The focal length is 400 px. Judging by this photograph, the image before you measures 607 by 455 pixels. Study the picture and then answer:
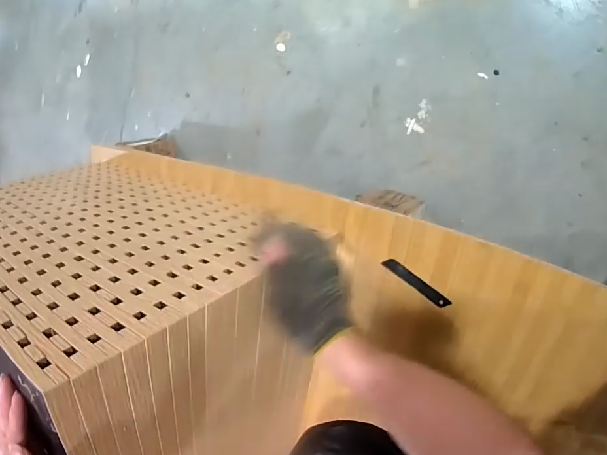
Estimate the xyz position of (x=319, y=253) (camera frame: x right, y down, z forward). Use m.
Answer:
(0.016, 0.025, 0.401)

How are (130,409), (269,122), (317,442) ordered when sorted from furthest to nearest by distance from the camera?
(269,122) > (317,442) > (130,409)

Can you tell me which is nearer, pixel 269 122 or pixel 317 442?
pixel 317 442

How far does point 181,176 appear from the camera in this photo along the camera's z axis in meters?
0.652

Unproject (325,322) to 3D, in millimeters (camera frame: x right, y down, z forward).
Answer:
(23, 95, 392)

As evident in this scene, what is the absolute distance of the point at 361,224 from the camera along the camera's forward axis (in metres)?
0.513

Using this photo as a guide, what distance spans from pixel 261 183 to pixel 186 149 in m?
0.325

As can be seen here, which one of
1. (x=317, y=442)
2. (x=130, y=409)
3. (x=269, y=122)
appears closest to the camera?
(x=130, y=409)

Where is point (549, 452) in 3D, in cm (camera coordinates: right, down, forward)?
(37.0, 31.3, 43.8)

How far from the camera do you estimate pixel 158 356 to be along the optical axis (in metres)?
0.276

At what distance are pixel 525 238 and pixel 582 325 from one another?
0.172 meters

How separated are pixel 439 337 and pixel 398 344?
59 mm

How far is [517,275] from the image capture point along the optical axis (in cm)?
43.1

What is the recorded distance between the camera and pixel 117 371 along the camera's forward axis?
241mm

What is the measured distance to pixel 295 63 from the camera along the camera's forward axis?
0.644m

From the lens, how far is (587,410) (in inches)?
16.03

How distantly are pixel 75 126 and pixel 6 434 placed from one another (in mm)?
1010

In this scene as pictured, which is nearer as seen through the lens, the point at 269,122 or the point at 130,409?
the point at 130,409

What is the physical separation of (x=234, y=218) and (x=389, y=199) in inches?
8.63

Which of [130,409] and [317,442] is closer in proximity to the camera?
[130,409]

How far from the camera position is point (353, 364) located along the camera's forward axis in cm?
35.2

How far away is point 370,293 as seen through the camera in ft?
1.741

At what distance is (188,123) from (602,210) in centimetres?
76.8
